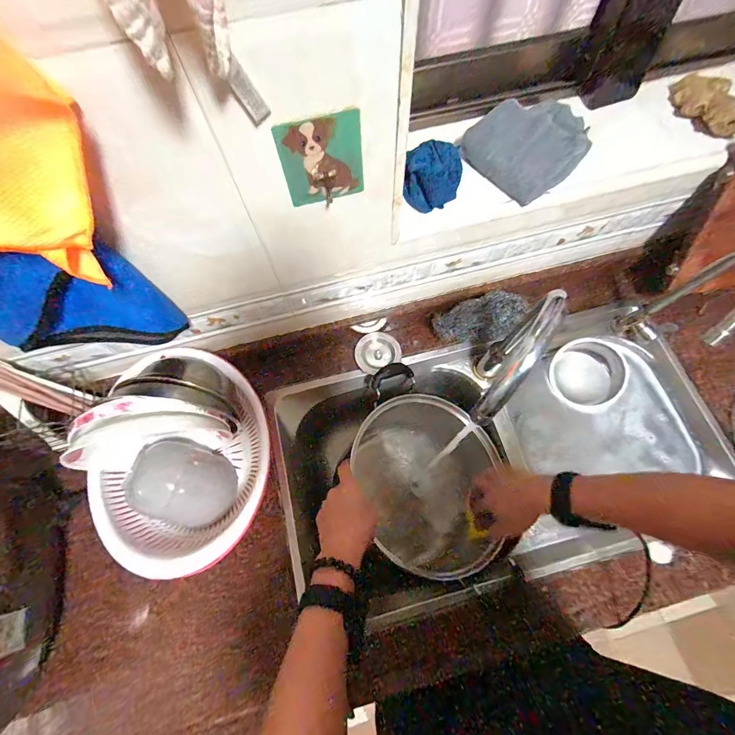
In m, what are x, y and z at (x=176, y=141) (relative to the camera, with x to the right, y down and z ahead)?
(-0.154, -0.183, 0.285)

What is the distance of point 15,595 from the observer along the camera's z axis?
17.28 inches

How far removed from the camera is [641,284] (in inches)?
25.37

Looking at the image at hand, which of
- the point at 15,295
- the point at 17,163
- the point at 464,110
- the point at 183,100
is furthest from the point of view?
the point at 464,110

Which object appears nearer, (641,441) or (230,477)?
(230,477)

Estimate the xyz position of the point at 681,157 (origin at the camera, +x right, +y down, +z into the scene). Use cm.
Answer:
(45.7, -30.5, 51.5)

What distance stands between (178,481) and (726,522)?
627 mm

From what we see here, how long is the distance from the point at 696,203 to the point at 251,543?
87.3 cm

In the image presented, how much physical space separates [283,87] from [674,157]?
57.6 centimetres

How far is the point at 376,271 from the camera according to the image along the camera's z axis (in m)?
0.535

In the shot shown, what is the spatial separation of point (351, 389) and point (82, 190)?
1.578ft

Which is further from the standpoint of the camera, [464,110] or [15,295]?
[464,110]

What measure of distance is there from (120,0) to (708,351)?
86.7 centimetres

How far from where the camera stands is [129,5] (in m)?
0.168

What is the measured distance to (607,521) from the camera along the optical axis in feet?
1.344

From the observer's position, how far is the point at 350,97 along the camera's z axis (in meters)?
0.290

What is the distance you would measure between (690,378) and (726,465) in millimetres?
150

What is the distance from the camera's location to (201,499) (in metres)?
0.524

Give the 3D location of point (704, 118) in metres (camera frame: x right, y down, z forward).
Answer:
(0.466, -0.344, 0.489)

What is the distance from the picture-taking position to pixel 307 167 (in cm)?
33.5

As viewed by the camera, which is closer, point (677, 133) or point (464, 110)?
point (677, 133)

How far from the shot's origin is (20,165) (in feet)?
0.755

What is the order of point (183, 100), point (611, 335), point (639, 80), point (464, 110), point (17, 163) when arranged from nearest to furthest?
point (17, 163), point (183, 100), point (639, 80), point (464, 110), point (611, 335)
